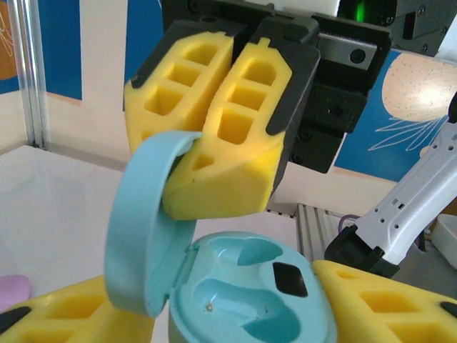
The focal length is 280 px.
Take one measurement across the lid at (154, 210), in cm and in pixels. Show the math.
True size ≈ 4.0 cm
Endpoints: (132, 311), (172, 131)
Size in pixels = √((172 − 132)² + (311 − 131)²) = 184 px
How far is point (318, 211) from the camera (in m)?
0.721
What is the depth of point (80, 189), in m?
0.601
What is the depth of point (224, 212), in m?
0.088
